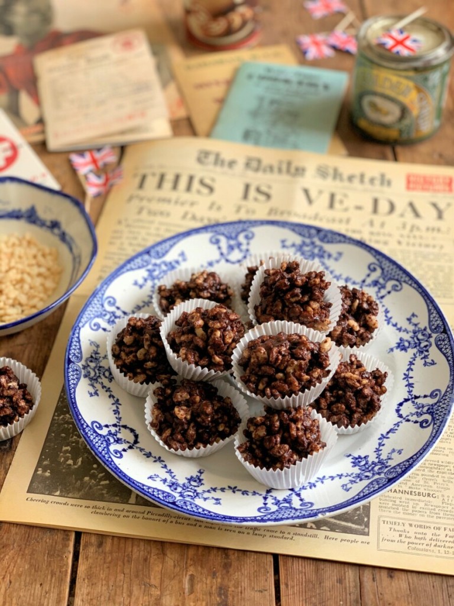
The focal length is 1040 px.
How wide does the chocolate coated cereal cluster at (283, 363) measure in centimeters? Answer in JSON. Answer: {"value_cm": 5.1}
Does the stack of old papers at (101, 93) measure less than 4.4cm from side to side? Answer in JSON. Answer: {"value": false}
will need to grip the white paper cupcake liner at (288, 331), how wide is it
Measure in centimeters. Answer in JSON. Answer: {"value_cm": 5.8}
